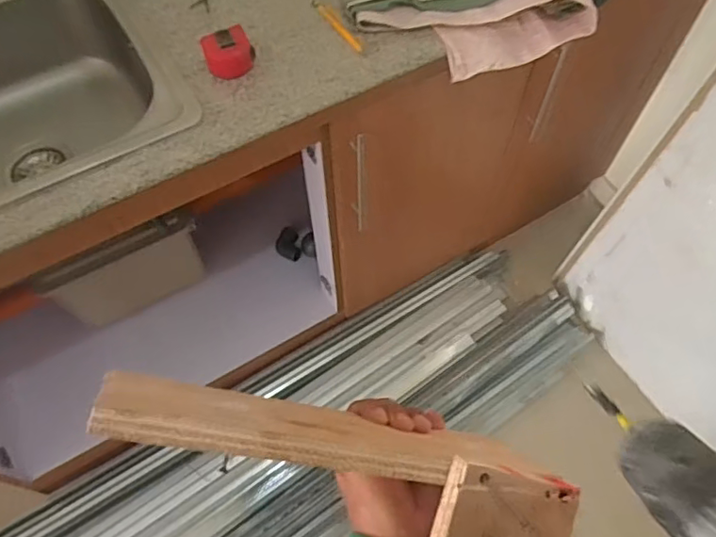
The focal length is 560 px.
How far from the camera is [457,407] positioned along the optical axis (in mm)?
1344

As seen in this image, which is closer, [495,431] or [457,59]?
[457,59]

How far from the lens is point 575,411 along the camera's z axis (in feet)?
4.36

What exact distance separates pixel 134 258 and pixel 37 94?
41.0cm

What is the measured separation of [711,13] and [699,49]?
7.5 cm

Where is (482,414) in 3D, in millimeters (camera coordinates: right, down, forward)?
(301, 351, 1340)

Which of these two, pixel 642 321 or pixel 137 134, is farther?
pixel 642 321

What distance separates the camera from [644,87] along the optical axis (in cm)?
132.6

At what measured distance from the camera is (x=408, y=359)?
135.1 cm

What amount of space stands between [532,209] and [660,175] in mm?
425

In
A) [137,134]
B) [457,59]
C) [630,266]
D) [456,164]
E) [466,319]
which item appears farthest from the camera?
[466,319]

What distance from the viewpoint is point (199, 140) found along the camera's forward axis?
680 millimetres

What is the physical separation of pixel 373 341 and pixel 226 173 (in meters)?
0.72

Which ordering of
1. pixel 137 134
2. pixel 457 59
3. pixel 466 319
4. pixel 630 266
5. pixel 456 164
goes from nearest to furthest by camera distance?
pixel 137 134 → pixel 457 59 → pixel 456 164 → pixel 630 266 → pixel 466 319

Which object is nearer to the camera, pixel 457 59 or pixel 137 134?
pixel 137 134

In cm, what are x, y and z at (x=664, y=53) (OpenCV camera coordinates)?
(68.0, -47.7, 123.4)

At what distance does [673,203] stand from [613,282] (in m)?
0.26

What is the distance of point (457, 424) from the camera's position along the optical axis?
132.0cm

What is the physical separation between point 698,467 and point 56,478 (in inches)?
50.15

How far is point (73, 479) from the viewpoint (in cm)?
122.3

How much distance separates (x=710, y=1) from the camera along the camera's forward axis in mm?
1115

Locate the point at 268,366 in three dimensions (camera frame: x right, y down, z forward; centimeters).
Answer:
(-20.9, 22.7, 129.4)

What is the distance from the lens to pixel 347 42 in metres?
0.76
